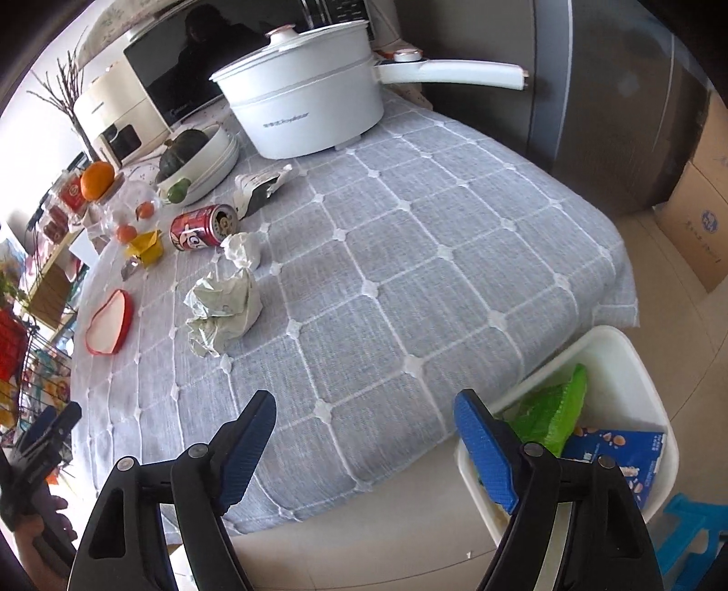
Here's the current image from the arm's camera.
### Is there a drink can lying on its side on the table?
Yes, a drink can is lying on its side on the table.

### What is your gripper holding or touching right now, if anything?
My gripper isn't holding or touching anything.

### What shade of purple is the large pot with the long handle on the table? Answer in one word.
White

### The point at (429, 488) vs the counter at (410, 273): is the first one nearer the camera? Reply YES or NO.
NO

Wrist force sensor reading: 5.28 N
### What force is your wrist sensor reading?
5.28 N

